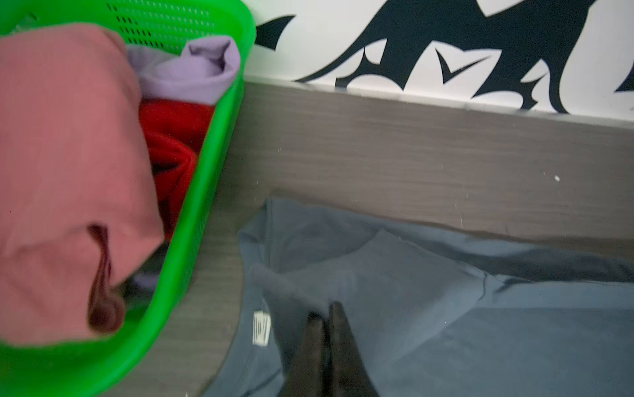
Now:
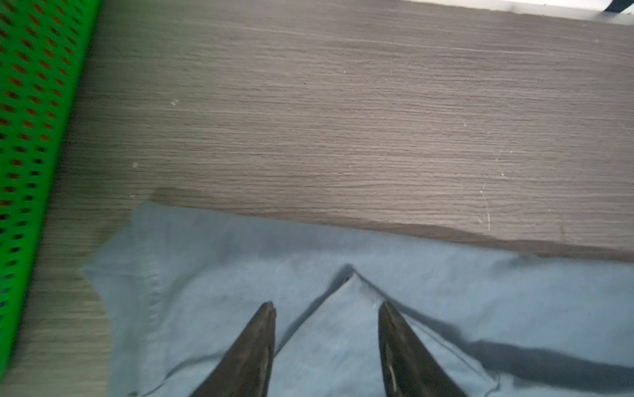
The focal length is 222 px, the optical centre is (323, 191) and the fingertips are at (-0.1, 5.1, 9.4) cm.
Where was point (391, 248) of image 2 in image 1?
[405, 227]
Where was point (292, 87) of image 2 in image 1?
[343, 144]
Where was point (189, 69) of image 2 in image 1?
[286, 133]
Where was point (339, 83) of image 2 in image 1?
[369, 143]
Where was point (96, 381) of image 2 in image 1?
[233, 303]
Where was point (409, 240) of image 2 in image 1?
[414, 224]
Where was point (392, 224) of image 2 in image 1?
[406, 219]
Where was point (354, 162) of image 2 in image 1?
[381, 185]
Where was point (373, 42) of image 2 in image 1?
[386, 122]
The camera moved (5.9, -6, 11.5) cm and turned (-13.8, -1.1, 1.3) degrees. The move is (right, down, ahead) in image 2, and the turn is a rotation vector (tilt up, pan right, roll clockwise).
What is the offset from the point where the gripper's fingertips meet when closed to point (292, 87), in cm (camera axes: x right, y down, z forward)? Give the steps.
Same point in image 1: (343, 144)
Lens distortion: small
With the camera's turn undone = (343, 144) rotated by (13.8, 1.1, -1.3) degrees = (347, 83)
Shift in x = 347 - 292 = 55 px
Pixels from centre = 347 - 323 = 24 px
Depth = (focal length · move right - pixels from centre · move ahead) / shift = (222 · 5.9 - 24 · 11.5) / 55 = (1309.8 - 276) / 55 = 1033.8 / 55 = 18.8 cm
Right of the camera ≈ -2.6 cm
Down from the camera ≈ -8.2 cm
Offset = (right, down, depth) - fingertips = (-2.6, -8.2, 18.8) - (-0.1, 5.1, 9.4) = (-2.5, -13.3, 9.4) cm
Would closing now pinch that exact spot? no
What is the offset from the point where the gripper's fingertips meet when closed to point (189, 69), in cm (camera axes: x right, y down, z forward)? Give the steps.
Same point in image 1: (286, 133)
Lens distortion: small
With the camera's turn undone = (286, 133) rotated by (13.8, 1.1, -1.3) degrees = (285, 72)
Shift in x = 285 - 189 = 96 px
Pixels from centre = 285 - 323 = -38 px
Depth = (focal length · move right - pixels from centre · move ahead) / shift = (222 · 5.9 - (-38) · 11.5) / 96 = (1309.8 - (-437)) / 96 = 1746.8 / 96 = 18.2 cm
Right of the camera ≈ -11.0 cm
Down from the camera ≈ -9.4 cm
Offset = (right, down, depth) - fingertips = (-11.0, -9.4, 18.2) - (-0.1, 5.1, 9.4) = (-10.9, -14.5, 8.8) cm
Would closing now pinch that exact spot? no
